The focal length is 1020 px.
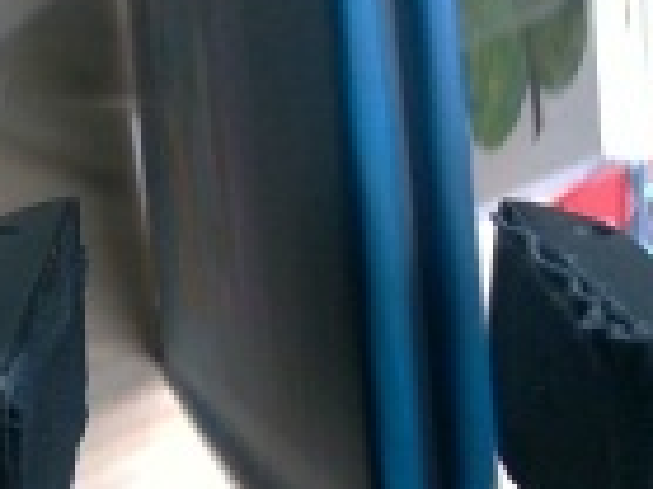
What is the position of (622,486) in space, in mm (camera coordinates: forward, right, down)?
(85, 23, 19)

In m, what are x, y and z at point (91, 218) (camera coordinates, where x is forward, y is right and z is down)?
(0.337, -0.080, -0.009)

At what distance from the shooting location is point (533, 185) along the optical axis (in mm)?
339

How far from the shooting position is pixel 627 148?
11.76 inches

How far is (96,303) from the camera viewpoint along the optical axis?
334 millimetres

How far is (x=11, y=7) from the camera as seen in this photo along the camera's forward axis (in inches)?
13.00

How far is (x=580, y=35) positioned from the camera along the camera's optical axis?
309 millimetres

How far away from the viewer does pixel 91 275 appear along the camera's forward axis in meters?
0.334

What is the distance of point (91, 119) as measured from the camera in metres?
0.341

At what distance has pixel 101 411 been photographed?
32.9cm

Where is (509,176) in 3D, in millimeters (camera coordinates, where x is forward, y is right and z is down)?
(352, 59, -23)

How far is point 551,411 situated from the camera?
0.318 feet
